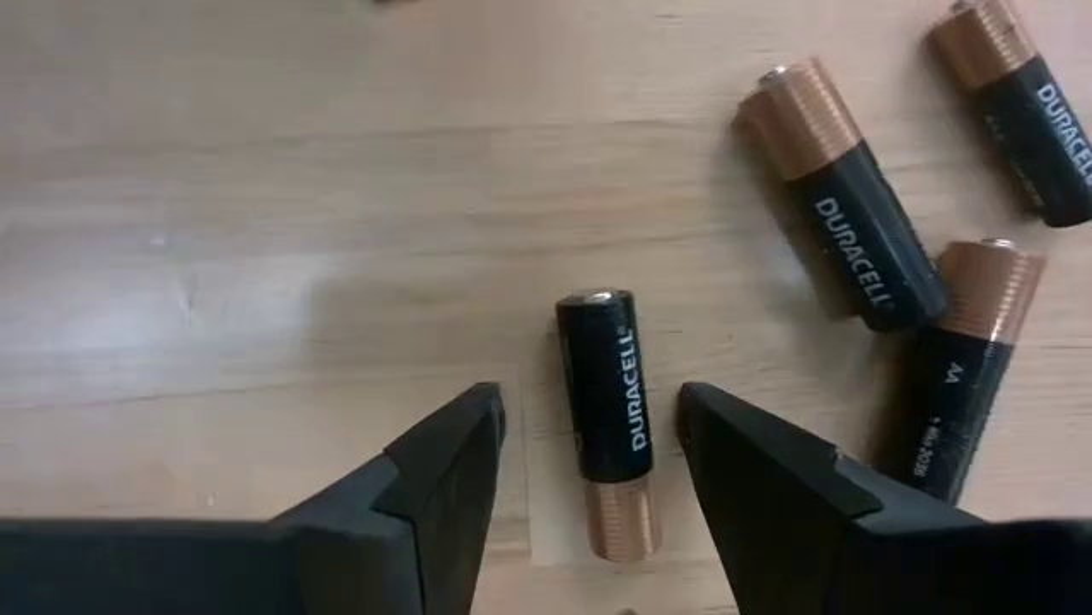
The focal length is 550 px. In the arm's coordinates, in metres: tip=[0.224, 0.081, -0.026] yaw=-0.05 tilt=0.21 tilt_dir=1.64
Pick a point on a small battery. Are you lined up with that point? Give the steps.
Small battery: at (598, 316)
Spot straight below the gripper: (601, 408)
Gap right in the picture ≈ -0.002 m
Gap up in the picture ≈ 0.021 m
Picture right, in the arm's axes = (cos(yaw), sin(yaw)) = (cos(-0.05), sin(-0.05)) = (0.999, -0.050)
Picture up, in the arm's axes = (-sin(yaw), cos(yaw)) = (0.050, 0.999)
Move = gap right × picture right + gap up × picture up = -0.002 × (0.999, -0.050) + 0.021 × (0.050, 0.999) = (-0.001, 0.021) m
Goal = tip + move = (0.224, 0.081) + (-0.001, 0.021) = (0.223, 0.102) m
Length of the move = √((-0.001)² + 0.021²) = 0.021 m
Lined up (within 0.02 m)? 0.021 ≥ 0.02, so no
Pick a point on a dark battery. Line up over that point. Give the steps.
Dark battery: at (961, 351)
Spot straight below the gripper: (601, 408)
Gap right in the picture ≈ 0.058 m
Gap up in the picture ≈ 0.015 m
Picture right, in the arm's axes = (cos(yaw), sin(yaw)) = (cos(-0.05), sin(-0.05)) = (0.999, -0.050)
Picture up, in the arm's axes = (-sin(yaw), cos(yaw)) = (0.050, 0.999)
Move = gap right × picture right + gap up × picture up = 0.058 × (0.999, -0.050) + 0.015 × (0.050, 0.999) = (0.059, 0.012) m
Goal = tip + move = (0.224, 0.081) + (0.059, 0.012) = (0.283, 0.093) m
Length of the move = √(0.059² + 0.012²) = 0.060 m
Lined up before moving (within 0.02 m)? 0.060 ≥ 0.02, so no
